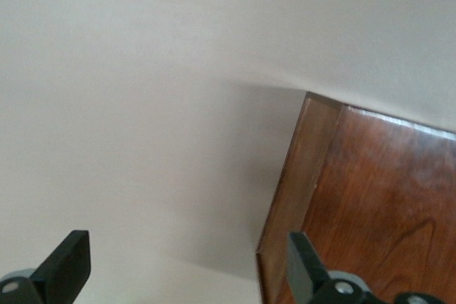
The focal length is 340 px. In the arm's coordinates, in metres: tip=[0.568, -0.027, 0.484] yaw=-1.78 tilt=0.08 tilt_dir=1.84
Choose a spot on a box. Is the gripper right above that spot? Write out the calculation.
Box: pixel (387, 215)
Where the gripper would land: (221, 123)
Gap right in the picture ≈ 0.224 m
Gap up in the picture ≈ -0.098 m
Picture right, in the arm's axes = (cos(yaw), sin(yaw)) = (cos(-1.78), sin(-1.78)) = (-0.208, -0.978)
Picture up, in the arm's axes = (-sin(yaw), cos(yaw)) = (0.978, -0.208)
Move = gap right × picture right + gap up × picture up = 0.224 × (-0.208, -0.978) + (-0.098) × (0.978, -0.208) = (-0.142, -0.199) m
Goal = tip + move = (0.568, -0.027) + (-0.142, -0.199) = (0.426, -0.226) m
Distance to move = √((-0.142)² + (-0.199)²) = 0.244 m
Lined up (within 0.02 m)? 0.244 ≥ 0.02, so no
